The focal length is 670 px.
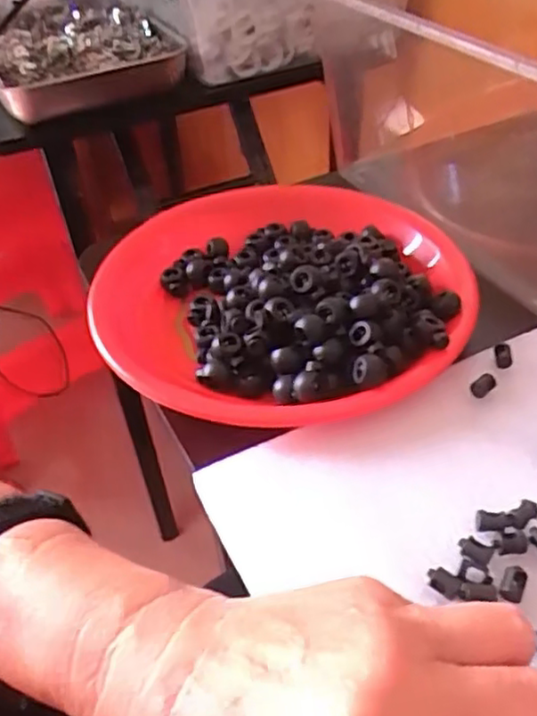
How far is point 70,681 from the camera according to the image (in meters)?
0.21

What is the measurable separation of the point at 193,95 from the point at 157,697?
58.1 cm

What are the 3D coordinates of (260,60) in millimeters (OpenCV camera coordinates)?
(-8, -315, 721)

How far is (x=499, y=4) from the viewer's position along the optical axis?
0.79 meters

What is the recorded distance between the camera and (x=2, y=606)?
0.752 ft

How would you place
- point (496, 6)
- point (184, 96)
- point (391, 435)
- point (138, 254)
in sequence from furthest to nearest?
point (496, 6) > point (184, 96) > point (138, 254) > point (391, 435)

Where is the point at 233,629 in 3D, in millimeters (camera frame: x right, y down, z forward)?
(-11, 86, 208)

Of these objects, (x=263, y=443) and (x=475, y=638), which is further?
(x=263, y=443)

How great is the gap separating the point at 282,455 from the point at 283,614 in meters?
0.13

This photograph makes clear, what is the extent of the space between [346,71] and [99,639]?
2.195 ft

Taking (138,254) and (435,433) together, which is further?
(138,254)

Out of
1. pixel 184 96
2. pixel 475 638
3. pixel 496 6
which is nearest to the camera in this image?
pixel 475 638

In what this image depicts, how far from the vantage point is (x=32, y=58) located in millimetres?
646

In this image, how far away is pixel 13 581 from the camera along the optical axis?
0.23 meters

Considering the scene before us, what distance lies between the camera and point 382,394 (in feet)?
1.11

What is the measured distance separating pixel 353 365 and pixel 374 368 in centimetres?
1.1

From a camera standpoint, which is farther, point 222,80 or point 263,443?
point 222,80

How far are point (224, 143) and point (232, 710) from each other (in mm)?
756

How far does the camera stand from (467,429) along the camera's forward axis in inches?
13.22

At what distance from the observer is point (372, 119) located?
862 millimetres

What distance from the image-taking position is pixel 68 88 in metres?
0.64

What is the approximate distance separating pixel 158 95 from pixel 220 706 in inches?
22.17

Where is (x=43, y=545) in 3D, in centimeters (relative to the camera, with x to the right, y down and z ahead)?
(-8.3, 6.9, 24.6)
